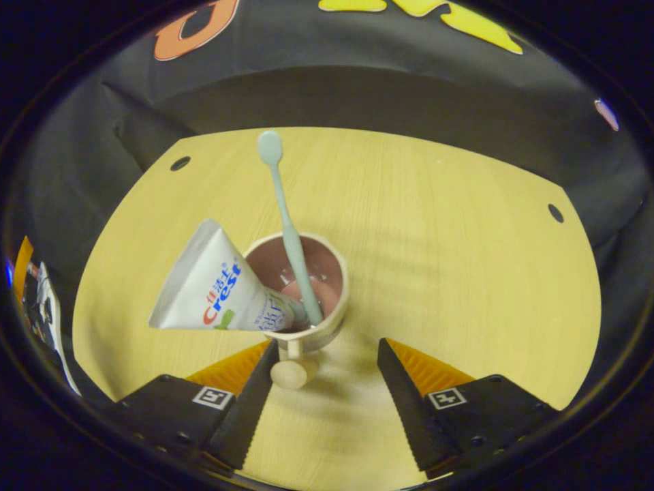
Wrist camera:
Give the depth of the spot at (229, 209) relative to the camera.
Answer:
30.9 cm
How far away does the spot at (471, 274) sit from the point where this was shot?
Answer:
23.3 cm
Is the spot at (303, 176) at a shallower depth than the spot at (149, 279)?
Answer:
No
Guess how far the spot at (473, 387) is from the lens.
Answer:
6.1 cm
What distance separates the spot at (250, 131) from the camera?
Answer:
46.6 cm
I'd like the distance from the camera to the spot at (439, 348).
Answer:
18.8 cm
